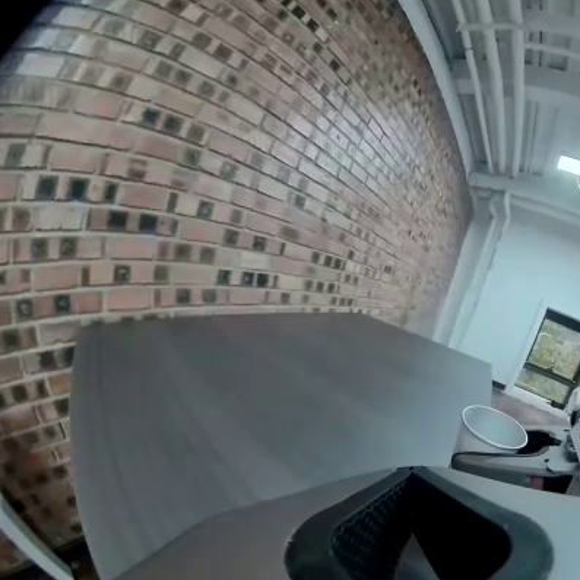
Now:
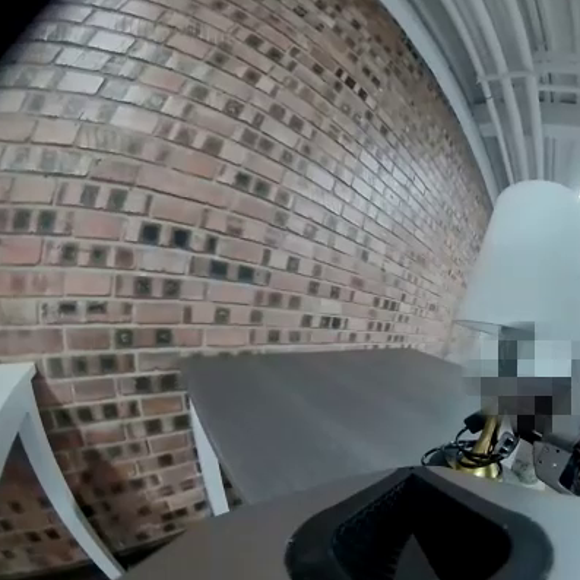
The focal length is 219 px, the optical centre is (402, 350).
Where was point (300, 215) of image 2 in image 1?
[216, 152]
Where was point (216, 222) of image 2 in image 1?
[117, 167]
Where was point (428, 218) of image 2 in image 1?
[385, 168]
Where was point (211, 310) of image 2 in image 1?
[109, 269]
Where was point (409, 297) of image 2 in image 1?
[359, 255]
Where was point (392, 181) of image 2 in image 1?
[340, 120]
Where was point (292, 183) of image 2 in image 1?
[210, 117]
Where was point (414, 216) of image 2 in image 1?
[366, 163]
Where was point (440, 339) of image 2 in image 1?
[397, 306]
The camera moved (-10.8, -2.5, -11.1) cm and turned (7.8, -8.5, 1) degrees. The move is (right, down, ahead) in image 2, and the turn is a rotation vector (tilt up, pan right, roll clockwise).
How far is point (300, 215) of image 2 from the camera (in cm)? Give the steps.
Same point in image 1: (216, 152)
Lens distortion: too large to triangulate
Depth ≈ 58.6 cm
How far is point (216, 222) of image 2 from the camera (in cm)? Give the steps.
Same point in image 1: (117, 167)
Lens distortion: too large to triangulate
Depth ≈ 40.5 cm
